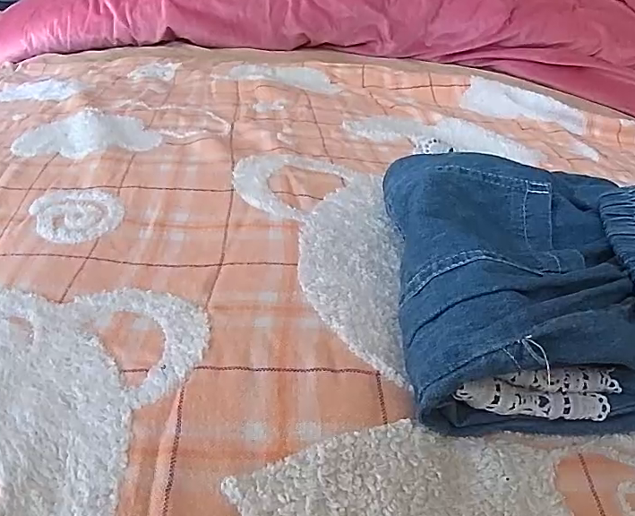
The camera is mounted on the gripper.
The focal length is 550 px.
Query: Compute the depth of the surface at column 76, row 505 in camera coordinates. Answer in inches. A rough figure will do.
Result: 6 inches
Query: distance from camera to the surface at column 315, row 187 (inches)? A rough figure will do.
Result: 14 inches
Query: ok so the surface at column 325, row 296 and the surface at column 507, row 485, which one is further away from the camera in this shot
Result: The surface at column 325, row 296
Query: Compare the surface at column 180, row 100 with the surface at column 173, row 305: which one is closer to the camera?
Result: The surface at column 173, row 305
Query: depth of the surface at column 498, row 88
Answer in inches. A rough figure will do.
Result: 23 inches
Query: Measure the straight-line distance from the surface at column 76, row 505 to the surface at column 173, row 305. Answer in inches. A rough figure will do.
Result: 4 inches
